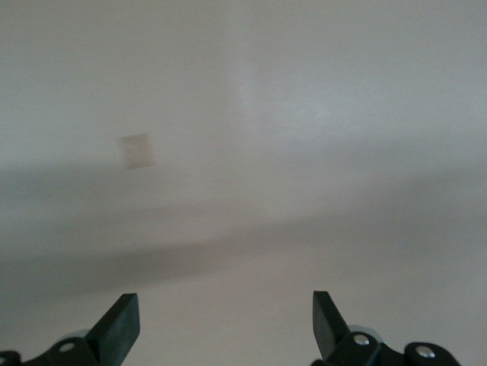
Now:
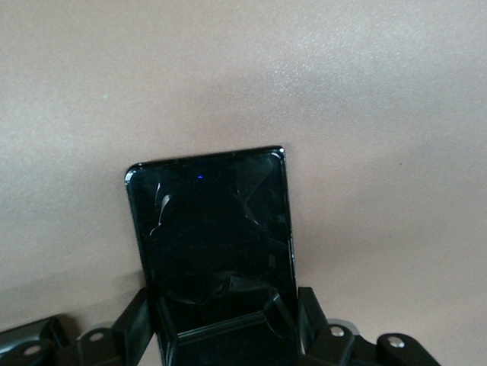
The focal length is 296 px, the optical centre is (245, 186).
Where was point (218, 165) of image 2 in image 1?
out of view
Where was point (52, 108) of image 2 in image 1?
out of view
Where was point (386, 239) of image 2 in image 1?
[10, 308]
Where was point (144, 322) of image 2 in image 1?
on the gripper
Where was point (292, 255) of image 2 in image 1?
out of view
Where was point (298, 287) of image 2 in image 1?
on the gripper
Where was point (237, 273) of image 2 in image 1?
out of view
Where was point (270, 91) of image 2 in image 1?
out of view
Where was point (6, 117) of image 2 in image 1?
out of view
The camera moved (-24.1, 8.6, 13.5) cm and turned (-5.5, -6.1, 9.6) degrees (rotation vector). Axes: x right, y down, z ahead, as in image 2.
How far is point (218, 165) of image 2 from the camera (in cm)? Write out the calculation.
Same point in image 1: out of view, so can't triangulate
Depth by eye ≈ 12.7 cm
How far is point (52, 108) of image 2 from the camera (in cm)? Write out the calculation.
Same point in image 1: out of view, so can't triangulate
Depth by eye ≈ 12.4 cm
